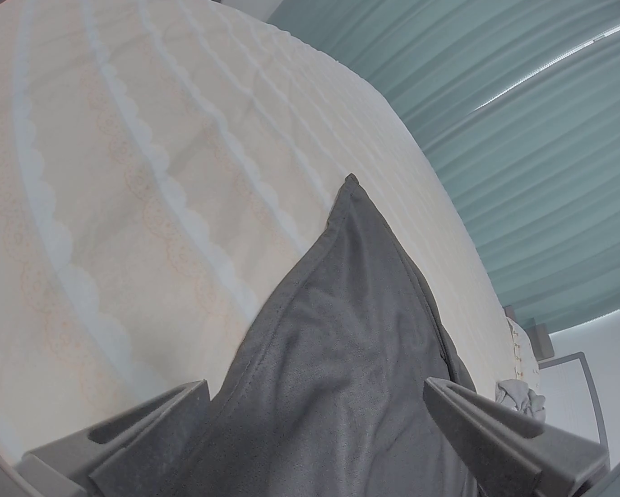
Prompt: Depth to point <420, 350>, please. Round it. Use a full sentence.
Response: Point <420, 350> lies at roughly 26 centimetres from the camera.

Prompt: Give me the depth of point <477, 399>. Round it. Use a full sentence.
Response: In this image, the depth of point <477, 399> is roughly 6 centimetres.

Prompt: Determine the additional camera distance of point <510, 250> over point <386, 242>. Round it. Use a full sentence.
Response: Along the optical axis, point <510, 250> is offset behind point <386, 242> by 97 centimetres.

